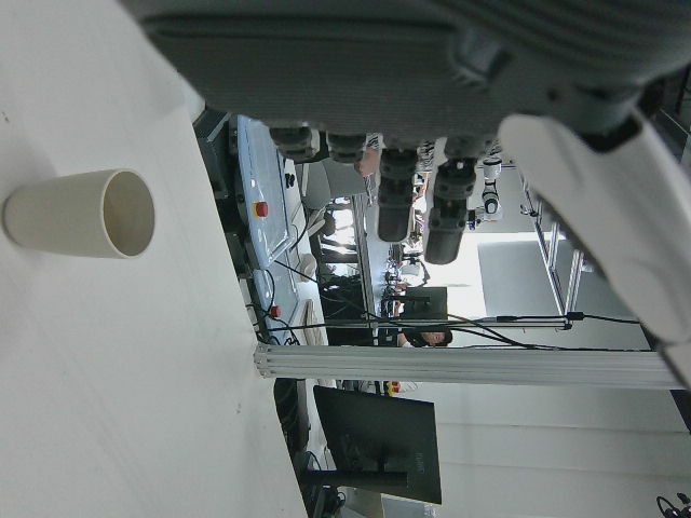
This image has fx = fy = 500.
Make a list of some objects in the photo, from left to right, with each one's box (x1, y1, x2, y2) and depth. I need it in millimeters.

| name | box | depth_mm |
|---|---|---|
| white cup | [3, 169, 154, 258] | 477 |
| red emergency stop button | [254, 201, 269, 217] | 936 |
| black computer monitor | [303, 385, 442, 504] | 1389 |

